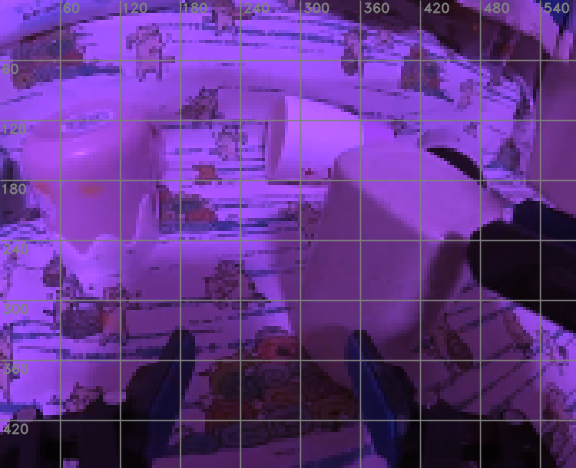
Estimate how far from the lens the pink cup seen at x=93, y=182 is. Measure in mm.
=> about 143 mm
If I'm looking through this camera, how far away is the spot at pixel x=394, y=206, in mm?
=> about 98 mm
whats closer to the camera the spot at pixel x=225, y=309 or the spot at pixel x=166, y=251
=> the spot at pixel x=225, y=309
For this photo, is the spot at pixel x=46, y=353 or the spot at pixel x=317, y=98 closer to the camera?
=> the spot at pixel x=46, y=353
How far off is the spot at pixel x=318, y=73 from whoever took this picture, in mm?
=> about 287 mm
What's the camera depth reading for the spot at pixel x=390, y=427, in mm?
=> about 68 mm
